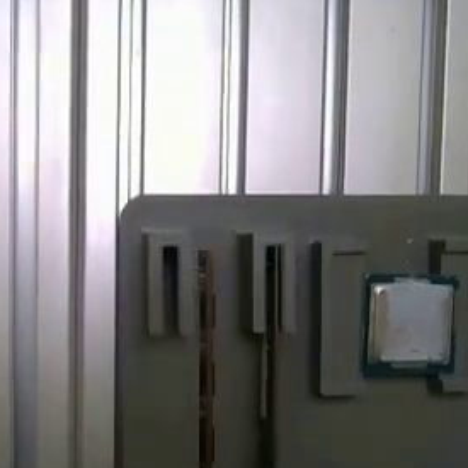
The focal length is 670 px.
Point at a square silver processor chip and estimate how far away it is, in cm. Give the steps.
Pixel: (410, 332)
Edges: (408, 367), (412, 280)
Size in the image = sqrt((412 - 408)**2 + (367 - 280)**2) = 87 px
True size ~ 3.2 cm
Depth = focal length * true size / size in the image = 670 * 3.2 / 87 = 24.6 cm
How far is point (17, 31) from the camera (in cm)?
24.8
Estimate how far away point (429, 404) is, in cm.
26.1
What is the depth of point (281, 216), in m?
0.251
